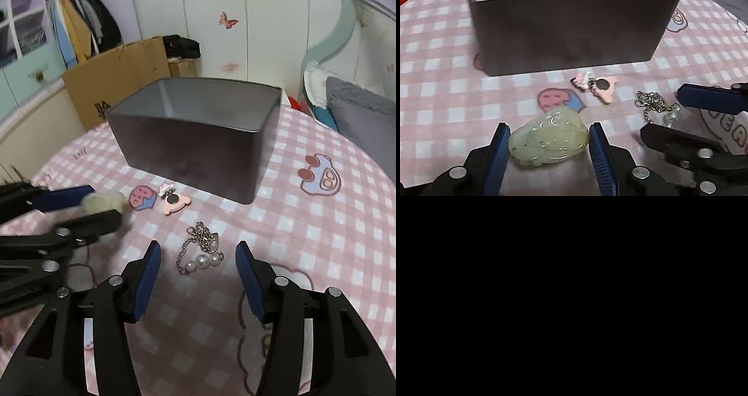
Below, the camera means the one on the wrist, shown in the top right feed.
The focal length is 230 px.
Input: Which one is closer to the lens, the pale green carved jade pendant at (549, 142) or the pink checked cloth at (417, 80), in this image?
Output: pale green carved jade pendant
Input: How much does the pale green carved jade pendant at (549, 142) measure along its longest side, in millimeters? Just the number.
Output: 42
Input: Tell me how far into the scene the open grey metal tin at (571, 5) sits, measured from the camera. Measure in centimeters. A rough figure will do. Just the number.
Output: 13
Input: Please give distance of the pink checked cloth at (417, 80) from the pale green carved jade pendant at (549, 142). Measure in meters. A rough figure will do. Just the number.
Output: 0.12
